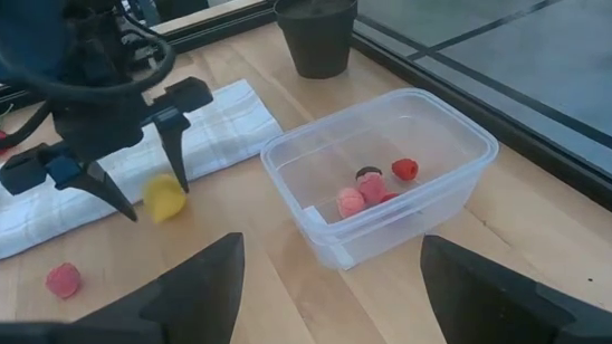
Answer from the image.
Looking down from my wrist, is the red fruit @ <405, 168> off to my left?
no
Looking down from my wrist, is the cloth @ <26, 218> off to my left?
yes
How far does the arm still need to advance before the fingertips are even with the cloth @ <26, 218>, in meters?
about 0.272 m
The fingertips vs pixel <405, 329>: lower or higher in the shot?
higher
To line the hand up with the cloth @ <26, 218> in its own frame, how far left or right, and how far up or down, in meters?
0.321 m left, 0.104 m down
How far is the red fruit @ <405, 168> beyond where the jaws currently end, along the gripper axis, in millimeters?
about 271 mm
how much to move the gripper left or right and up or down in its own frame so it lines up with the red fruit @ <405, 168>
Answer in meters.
0.099 m right, 0.045 m down
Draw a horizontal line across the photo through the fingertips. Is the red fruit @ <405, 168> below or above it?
above
